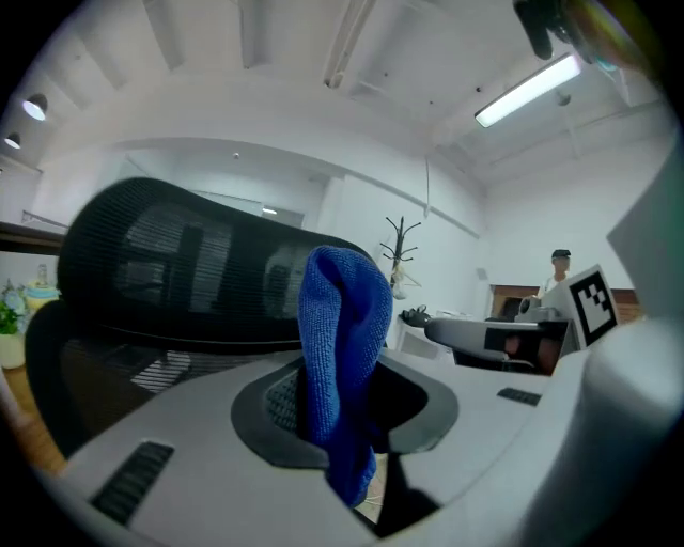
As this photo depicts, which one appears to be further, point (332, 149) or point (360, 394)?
point (332, 149)

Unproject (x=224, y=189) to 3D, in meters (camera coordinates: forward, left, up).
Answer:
(2.719, 2.404, 1.698)

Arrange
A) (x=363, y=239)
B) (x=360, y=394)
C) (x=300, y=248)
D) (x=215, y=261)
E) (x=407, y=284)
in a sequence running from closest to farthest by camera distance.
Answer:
1. (x=360, y=394)
2. (x=215, y=261)
3. (x=300, y=248)
4. (x=407, y=284)
5. (x=363, y=239)

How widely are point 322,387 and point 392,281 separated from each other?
129.1 cm

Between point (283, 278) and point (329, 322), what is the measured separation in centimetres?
13.8

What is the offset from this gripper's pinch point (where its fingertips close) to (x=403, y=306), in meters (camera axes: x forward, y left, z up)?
(1.521, -0.657, -0.319)

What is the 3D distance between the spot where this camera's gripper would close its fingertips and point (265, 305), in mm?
118

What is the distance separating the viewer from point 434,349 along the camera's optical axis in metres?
1.243

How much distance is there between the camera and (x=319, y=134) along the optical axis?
134.8cm

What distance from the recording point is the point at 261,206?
302.8 cm

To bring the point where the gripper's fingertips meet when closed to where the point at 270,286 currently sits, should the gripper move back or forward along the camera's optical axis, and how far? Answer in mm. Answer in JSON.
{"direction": "forward", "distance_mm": 75}

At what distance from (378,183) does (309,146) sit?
0.789m

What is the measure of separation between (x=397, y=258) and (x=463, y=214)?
1.584 m

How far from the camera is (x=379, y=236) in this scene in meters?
1.559

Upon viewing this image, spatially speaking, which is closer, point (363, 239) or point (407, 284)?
point (407, 284)

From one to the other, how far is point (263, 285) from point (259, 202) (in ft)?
11.653

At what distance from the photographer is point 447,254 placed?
1848mm

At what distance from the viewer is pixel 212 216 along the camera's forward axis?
0.153 meters

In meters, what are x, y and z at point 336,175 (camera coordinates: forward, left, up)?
(1.570, 0.050, 1.018)

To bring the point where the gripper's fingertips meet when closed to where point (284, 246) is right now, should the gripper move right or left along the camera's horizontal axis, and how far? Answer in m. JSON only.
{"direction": "left", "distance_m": 0.083}

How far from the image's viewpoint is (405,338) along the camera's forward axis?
1.560m

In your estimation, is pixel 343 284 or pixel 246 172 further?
pixel 246 172

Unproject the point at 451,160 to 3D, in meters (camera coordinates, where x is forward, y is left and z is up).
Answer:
(1.898, -1.695, 1.697)

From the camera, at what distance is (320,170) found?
1.524m

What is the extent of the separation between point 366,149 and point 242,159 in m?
2.836

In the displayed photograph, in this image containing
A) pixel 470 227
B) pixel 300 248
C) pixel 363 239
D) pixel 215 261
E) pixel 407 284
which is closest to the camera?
pixel 215 261

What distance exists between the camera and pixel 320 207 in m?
3.360
